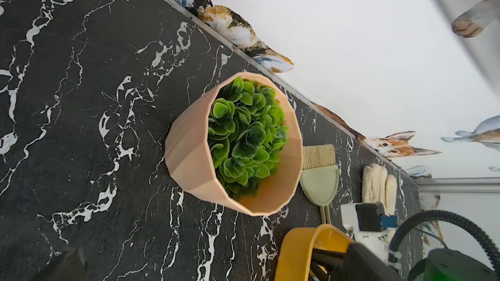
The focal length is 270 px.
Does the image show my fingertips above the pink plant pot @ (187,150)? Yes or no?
No.
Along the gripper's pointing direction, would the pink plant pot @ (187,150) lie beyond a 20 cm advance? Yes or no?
no
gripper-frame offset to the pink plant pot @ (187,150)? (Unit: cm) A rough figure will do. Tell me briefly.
Go 3 cm left, 7 cm down and 15 cm forward.
